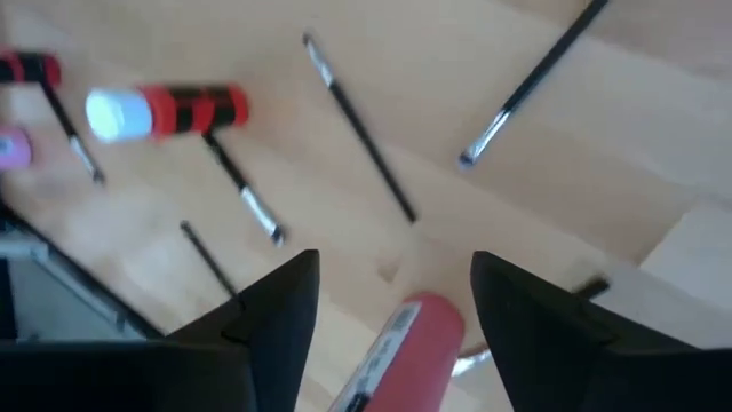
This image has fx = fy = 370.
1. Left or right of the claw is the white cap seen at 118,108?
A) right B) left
B
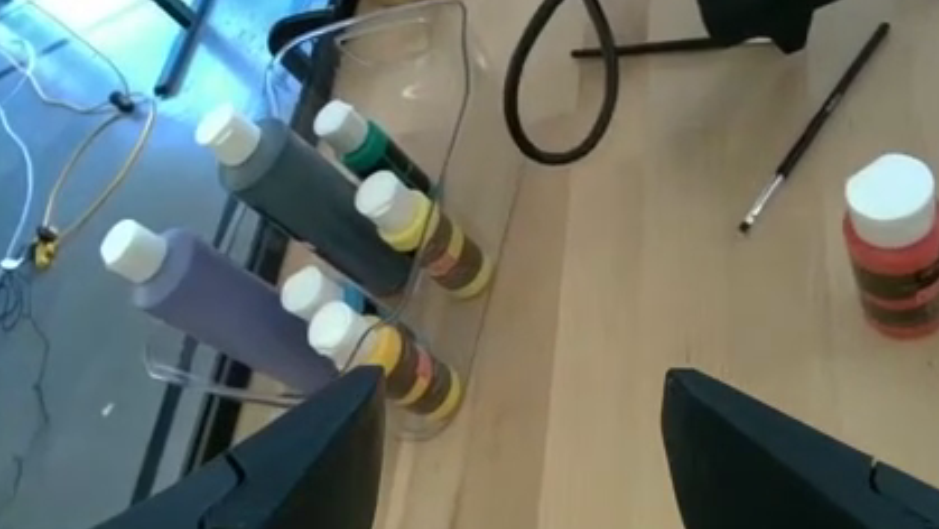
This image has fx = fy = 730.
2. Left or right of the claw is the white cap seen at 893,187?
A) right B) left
A
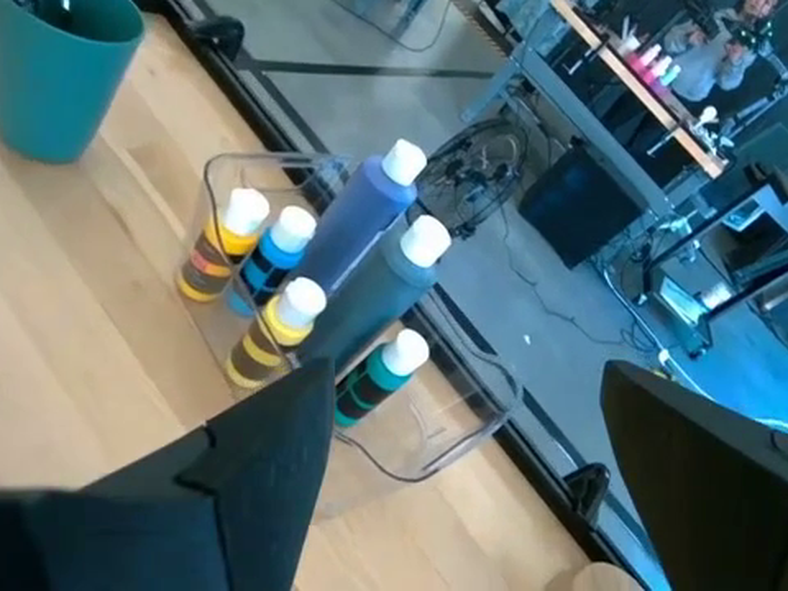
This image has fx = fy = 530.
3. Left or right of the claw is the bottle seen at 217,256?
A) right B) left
B
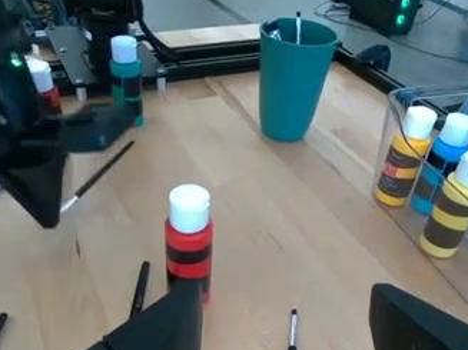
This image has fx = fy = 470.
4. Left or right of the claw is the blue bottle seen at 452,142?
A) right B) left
A
